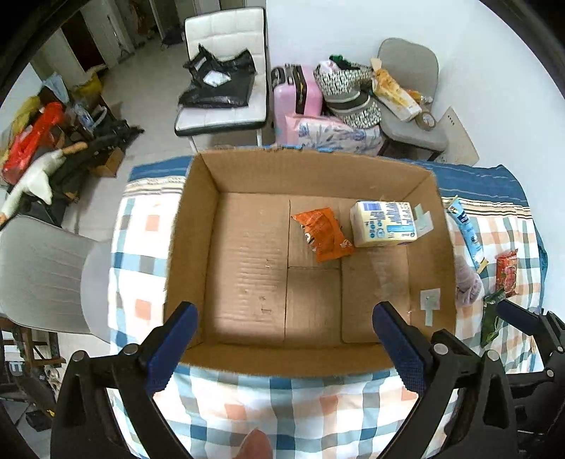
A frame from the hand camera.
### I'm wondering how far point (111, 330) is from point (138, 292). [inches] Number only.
4.6

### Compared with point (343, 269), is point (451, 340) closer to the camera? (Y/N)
Y

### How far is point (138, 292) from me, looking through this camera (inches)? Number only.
11.6

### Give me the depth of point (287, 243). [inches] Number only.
13.0

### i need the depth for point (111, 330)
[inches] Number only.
11.2

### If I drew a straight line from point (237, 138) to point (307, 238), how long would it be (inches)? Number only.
49.5

